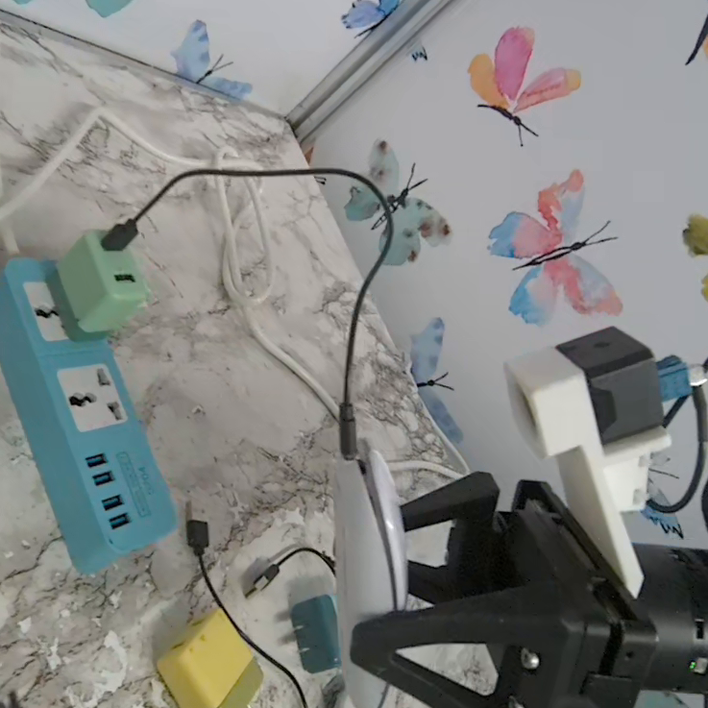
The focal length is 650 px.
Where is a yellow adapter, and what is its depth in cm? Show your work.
Position in the image: (209, 670)
Edges: (177, 706), (256, 662)
Apparent span = sqrt((256 - 177)**2 + (706 - 662)**2) = 90 px
Real span ~ 4.6 cm
Distance from the camera = focal length * real span / apparent span = 650 * 4.6 / 90 = 33.2 cm
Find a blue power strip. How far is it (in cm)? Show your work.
Position in the image: (113, 505)
Edges: (19, 258), (131, 553)
Apparent span = sqrt((131 - 19)**2 + (553 - 258)**2) = 316 px
Real span ~ 15.9 cm
Distance from the camera = focal length * real span / apparent span = 650 * 15.9 / 316 = 32.7 cm
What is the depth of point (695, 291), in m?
0.629
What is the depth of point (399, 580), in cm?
23.8
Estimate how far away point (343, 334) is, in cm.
65.3
